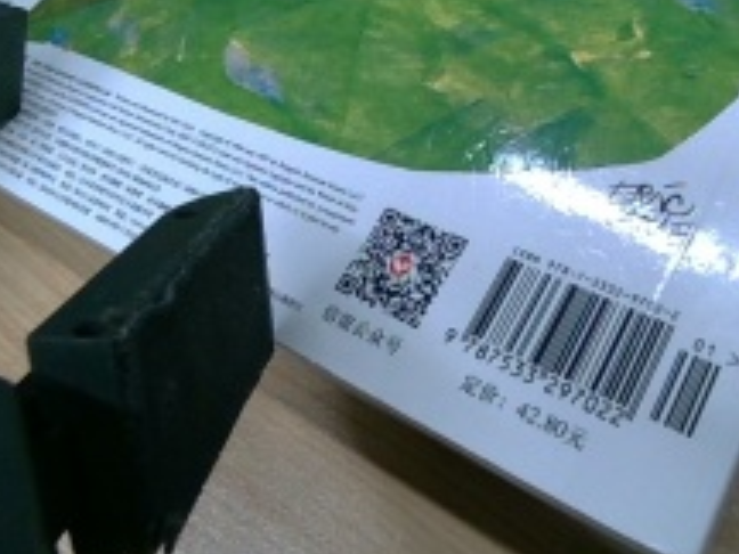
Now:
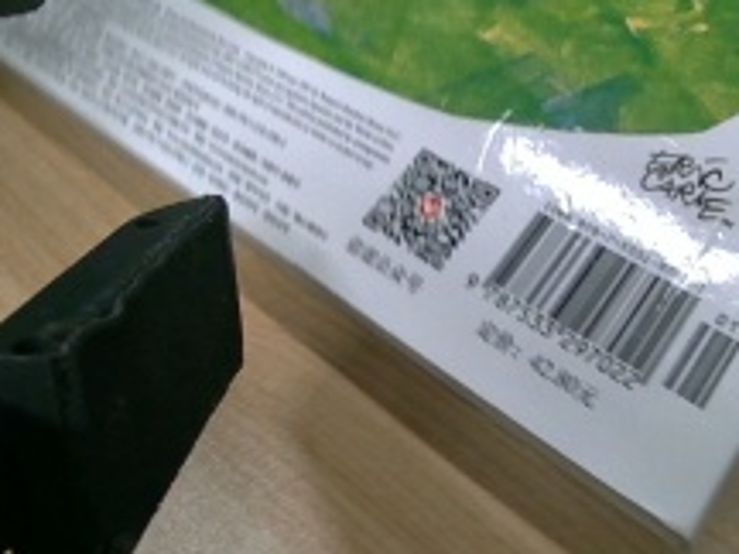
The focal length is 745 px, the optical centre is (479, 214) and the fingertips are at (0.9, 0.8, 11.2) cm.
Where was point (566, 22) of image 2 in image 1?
[512, 63]
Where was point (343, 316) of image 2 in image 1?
[326, 383]
